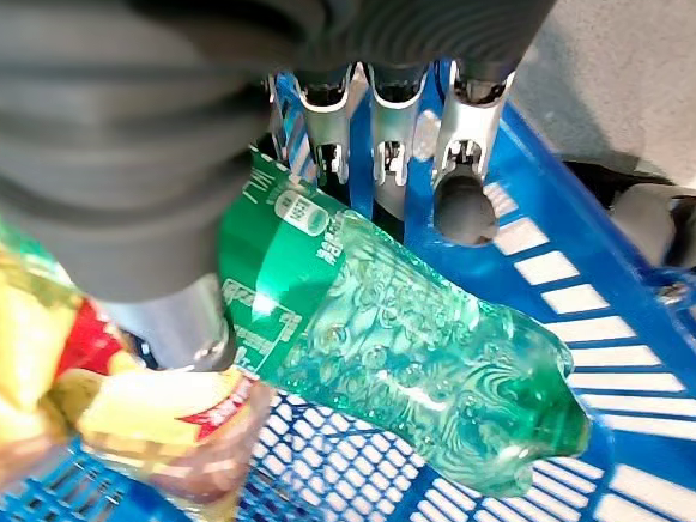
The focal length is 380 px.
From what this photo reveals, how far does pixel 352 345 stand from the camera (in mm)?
110

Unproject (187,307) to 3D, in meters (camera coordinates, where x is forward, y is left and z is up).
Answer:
(0.071, 0.031, -0.009)

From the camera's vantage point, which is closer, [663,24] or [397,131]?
[397,131]

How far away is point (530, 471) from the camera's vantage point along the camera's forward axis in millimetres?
117

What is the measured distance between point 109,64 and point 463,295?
0.110 metres

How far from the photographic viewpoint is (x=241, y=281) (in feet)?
0.329

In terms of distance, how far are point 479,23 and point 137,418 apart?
0.138 metres

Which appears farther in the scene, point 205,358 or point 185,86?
point 205,358

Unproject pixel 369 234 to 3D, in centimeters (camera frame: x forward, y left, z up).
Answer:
(11.3, -0.6, 0.8)

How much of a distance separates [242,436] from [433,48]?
126 millimetres

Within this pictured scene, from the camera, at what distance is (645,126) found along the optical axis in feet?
2.089

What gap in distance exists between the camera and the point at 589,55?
2.016 feet

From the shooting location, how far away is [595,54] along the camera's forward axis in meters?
0.612

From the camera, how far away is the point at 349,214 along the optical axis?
0.113 m

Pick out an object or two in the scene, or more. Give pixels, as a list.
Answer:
- yellow bag [143,408]
- bottle [407,347]

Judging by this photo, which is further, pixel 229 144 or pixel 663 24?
pixel 663 24

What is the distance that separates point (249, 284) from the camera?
0.101 meters
